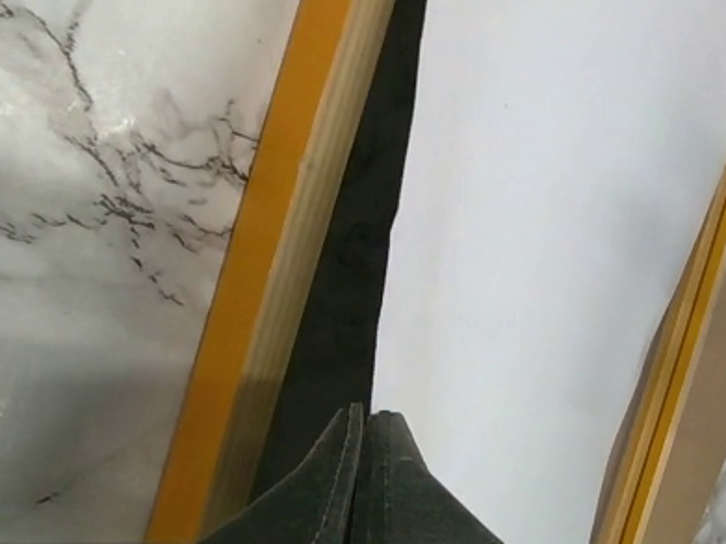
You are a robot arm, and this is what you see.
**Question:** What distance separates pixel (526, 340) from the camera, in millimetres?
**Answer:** About 320 mm.

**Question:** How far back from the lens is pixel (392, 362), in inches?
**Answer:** About 10.1 in.

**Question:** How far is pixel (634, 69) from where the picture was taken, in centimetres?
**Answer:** About 33.7 cm.

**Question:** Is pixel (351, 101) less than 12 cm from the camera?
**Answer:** Nope.

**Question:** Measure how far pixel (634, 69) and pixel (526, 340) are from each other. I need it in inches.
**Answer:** About 5.3 in.

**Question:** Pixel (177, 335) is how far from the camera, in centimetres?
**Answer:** About 18.8 cm.

